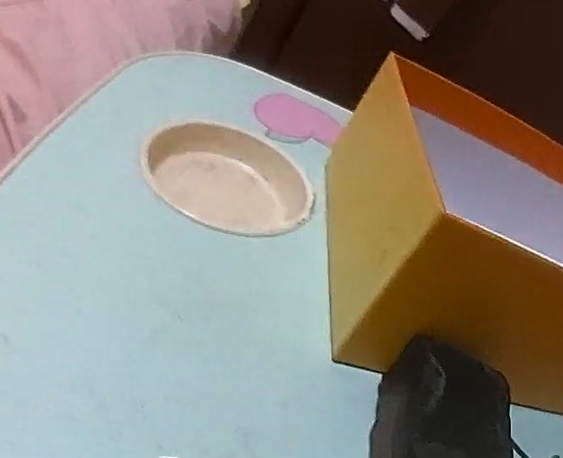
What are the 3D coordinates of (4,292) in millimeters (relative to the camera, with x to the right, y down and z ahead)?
(-84, 15, 139)

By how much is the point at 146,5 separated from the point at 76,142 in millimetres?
356

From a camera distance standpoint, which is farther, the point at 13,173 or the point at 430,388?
the point at 13,173

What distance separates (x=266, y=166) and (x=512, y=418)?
0.525 feet

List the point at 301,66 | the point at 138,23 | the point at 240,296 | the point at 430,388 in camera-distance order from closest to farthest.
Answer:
1. the point at 430,388
2. the point at 240,296
3. the point at 138,23
4. the point at 301,66

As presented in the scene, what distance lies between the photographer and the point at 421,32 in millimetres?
683

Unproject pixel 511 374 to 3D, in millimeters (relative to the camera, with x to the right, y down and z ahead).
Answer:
(82, 51, 167)

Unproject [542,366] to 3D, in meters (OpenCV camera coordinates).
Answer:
(0.093, 0.048, 0.163)

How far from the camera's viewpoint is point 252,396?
0.476ft

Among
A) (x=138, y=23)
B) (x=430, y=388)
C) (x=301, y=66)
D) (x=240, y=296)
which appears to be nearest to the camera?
(x=430, y=388)

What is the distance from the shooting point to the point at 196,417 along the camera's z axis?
13.4 centimetres

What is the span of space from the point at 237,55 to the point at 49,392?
2.643ft

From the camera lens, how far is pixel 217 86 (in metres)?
0.28

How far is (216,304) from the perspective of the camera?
0.550 ft

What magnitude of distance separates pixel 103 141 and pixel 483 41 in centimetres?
73.9

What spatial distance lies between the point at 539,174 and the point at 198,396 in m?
0.21

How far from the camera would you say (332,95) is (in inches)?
34.45

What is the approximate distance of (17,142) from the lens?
29.2 cm

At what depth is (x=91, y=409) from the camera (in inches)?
4.88

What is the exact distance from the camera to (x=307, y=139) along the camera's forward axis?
0.902 ft

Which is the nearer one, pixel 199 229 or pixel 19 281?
pixel 19 281

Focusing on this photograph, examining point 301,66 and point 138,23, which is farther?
point 301,66

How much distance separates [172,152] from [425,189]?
0.435 feet
